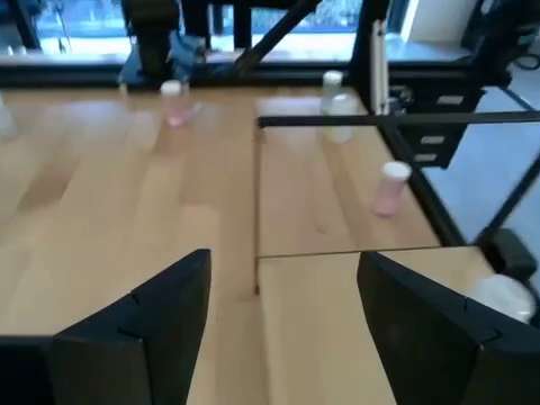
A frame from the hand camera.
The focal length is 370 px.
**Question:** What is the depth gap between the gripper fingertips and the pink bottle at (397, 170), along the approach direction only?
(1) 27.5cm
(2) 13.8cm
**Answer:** 1

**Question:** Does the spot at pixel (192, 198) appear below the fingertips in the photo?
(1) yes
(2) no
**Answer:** 2

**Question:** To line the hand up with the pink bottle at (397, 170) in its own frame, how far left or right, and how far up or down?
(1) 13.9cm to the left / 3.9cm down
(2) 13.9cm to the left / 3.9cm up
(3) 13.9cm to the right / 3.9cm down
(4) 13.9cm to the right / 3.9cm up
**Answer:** 3

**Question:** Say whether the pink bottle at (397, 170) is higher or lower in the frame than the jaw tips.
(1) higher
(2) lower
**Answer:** 1

